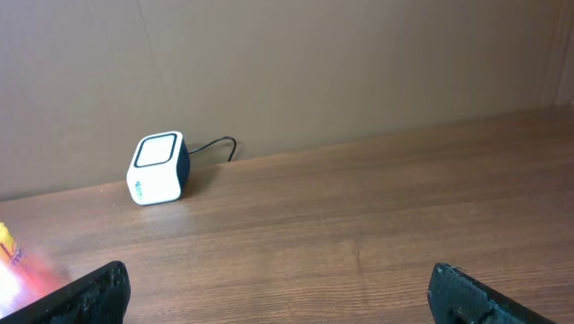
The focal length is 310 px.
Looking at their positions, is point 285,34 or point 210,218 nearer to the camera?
point 210,218

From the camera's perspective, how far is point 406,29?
21.63 inches

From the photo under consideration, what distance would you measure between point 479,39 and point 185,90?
1.788 ft

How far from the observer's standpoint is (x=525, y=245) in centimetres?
32.2

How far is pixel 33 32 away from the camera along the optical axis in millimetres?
542

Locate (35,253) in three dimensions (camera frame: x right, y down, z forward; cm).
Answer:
(-38.8, 14.0, 46.5)

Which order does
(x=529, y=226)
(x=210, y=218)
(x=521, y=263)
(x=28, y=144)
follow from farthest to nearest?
(x=28, y=144)
(x=210, y=218)
(x=529, y=226)
(x=521, y=263)

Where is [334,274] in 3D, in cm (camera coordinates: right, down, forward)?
(5.0, 11.9, 33.1)

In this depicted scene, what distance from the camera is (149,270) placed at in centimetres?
38.6

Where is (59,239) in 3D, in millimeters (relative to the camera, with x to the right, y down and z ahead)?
(-364, 125, 486)

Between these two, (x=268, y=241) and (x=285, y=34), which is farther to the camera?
(x=285, y=34)

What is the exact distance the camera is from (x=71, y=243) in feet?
1.55

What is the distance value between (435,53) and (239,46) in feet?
1.17

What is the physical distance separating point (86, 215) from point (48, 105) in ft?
0.81

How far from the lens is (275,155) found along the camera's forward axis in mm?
635

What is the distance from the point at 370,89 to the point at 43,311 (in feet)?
1.96

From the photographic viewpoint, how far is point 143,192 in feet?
1.72

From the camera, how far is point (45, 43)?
551mm

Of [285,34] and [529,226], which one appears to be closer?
[529,226]

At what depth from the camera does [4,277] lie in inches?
14.44

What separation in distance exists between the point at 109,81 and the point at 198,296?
458 mm

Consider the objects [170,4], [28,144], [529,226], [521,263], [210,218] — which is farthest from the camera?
[28,144]

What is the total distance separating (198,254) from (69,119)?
17.41 inches
